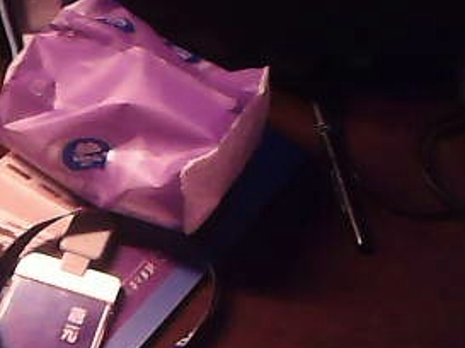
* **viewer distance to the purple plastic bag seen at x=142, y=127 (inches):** 17
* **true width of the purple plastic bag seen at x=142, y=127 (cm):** 14
